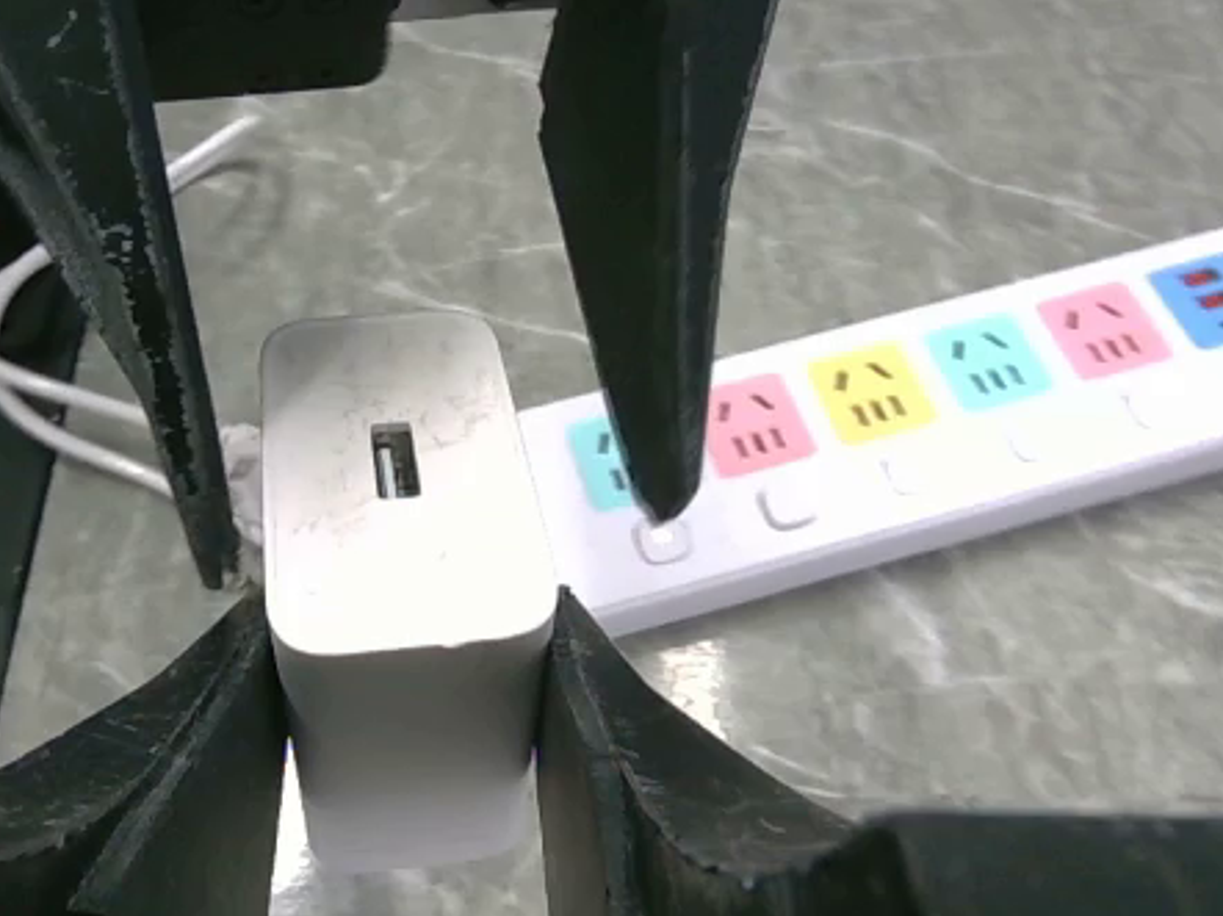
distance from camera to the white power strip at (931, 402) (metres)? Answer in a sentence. The white power strip at (931, 402) appears at a camera distance of 0.359 meters.
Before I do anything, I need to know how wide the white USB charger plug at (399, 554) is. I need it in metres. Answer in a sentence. A gripper closing on the white USB charger plug at (399, 554) needs an opening of about 0.031 meters.
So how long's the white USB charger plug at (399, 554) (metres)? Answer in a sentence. The physical length of the white USB charger plug at (399, 554) comes to roughly 0.077 meters.
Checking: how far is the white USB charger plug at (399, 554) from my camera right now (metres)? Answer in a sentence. The white USB charger plug at (399, 554) has a depth from the camera of 0.120 meters.
